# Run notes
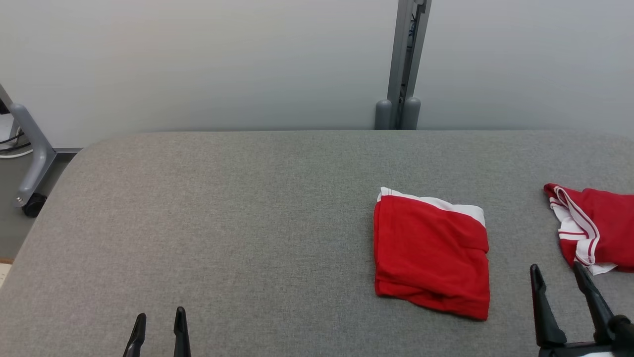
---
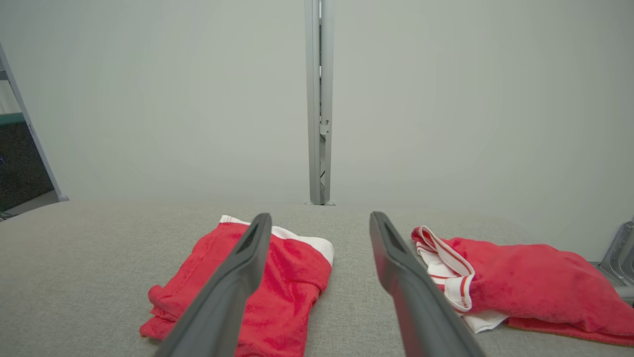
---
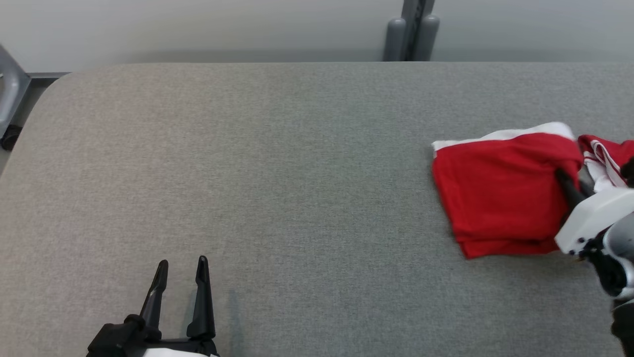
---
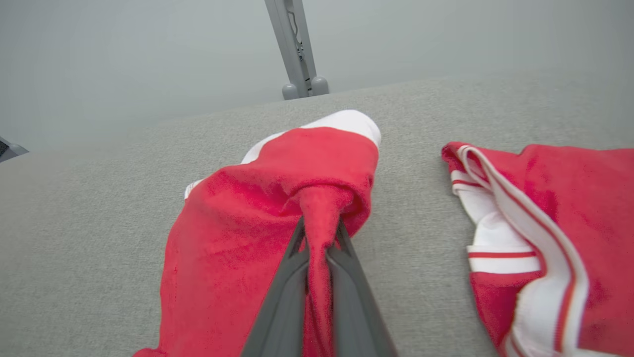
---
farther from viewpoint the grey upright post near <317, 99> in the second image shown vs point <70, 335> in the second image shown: The grey upright post near <317, 99> in the second image shown.
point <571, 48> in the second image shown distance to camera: 56.5 centimetres.
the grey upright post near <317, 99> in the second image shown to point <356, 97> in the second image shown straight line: 11.0 centimetres.
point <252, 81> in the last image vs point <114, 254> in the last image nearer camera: Point <114, 254> in the last image.
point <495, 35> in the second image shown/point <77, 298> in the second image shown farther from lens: Point <495, 35> in the second image shown.
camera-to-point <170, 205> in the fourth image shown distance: 22.8 centimetres.
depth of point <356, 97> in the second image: 68.1 centimetres.
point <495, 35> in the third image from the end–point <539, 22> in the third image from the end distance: 10.3 centimetres.
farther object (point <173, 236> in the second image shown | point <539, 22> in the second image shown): Point <539, 22> in the second image shown.
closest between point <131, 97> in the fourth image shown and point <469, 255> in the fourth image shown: Point <469, 255> in the fourth image shown.
